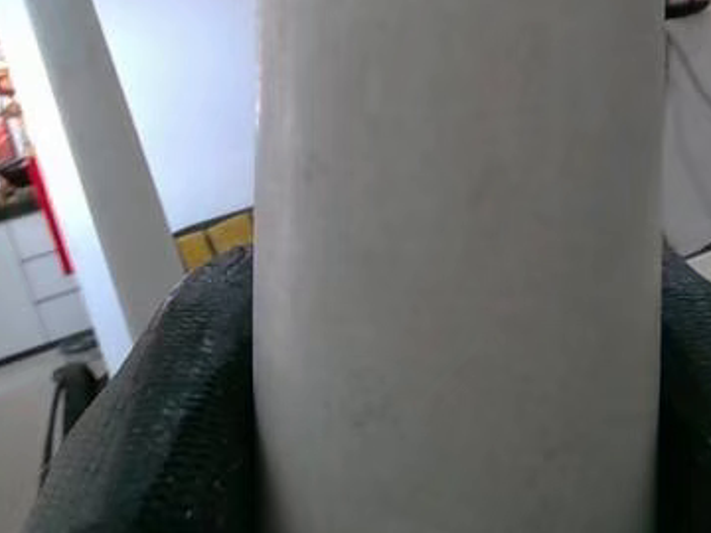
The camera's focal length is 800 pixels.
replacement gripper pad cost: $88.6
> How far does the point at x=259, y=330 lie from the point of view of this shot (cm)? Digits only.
6.4
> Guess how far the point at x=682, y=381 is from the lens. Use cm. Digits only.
6.5
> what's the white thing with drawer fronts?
It's a white cabinet unit in the background at the far left.
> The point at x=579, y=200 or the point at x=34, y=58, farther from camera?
point at x=34, y=58
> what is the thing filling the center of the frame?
It's a smooth, blurry grey-white object with straight sides, too close to the camera to identify.
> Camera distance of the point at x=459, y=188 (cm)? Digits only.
5.4
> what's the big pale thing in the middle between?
two dark textured shapes
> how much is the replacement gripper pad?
$88.6
